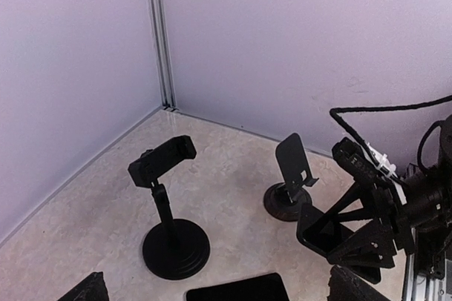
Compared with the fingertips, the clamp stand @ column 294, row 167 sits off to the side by 13 cm to the right.
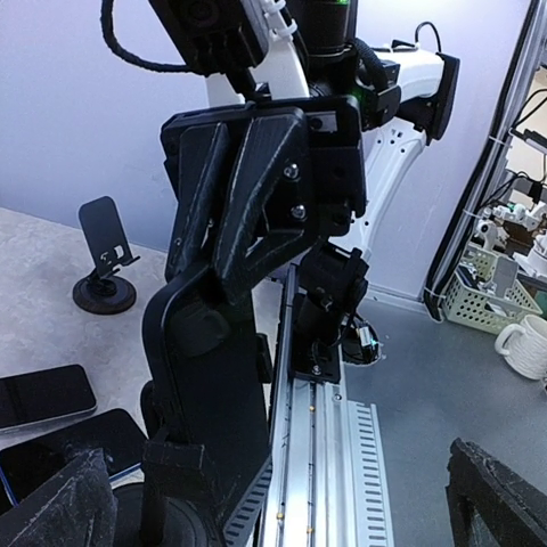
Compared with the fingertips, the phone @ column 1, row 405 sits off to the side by 28 cm to the left.
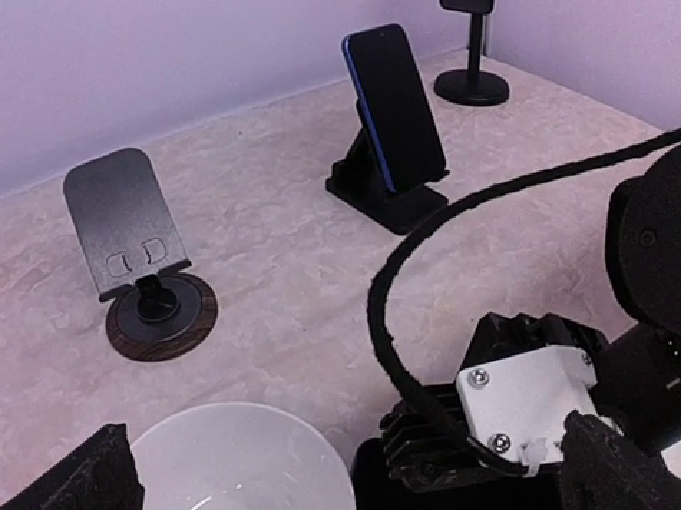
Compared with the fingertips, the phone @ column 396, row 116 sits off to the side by 5 cm to the right.
